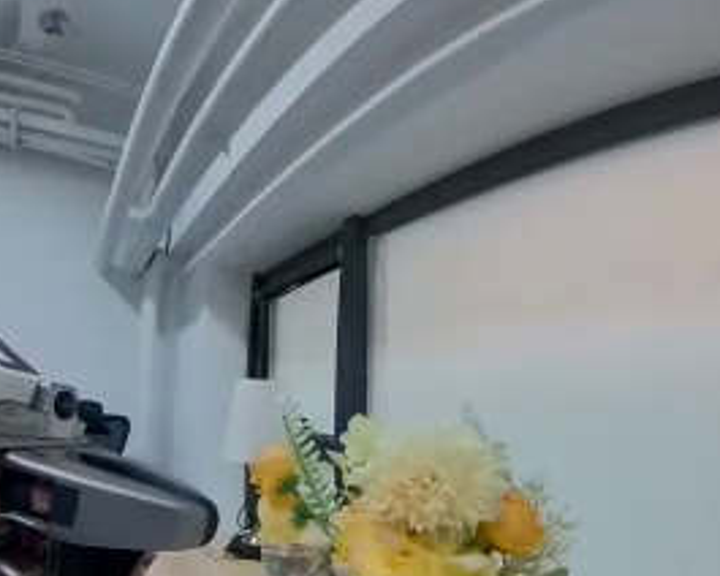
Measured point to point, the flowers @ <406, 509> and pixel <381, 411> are 1.23 metres apart.
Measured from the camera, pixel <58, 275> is 2.37 metres away.
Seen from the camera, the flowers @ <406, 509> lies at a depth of 0.14 metres.
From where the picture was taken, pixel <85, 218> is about 2.55 metres away.
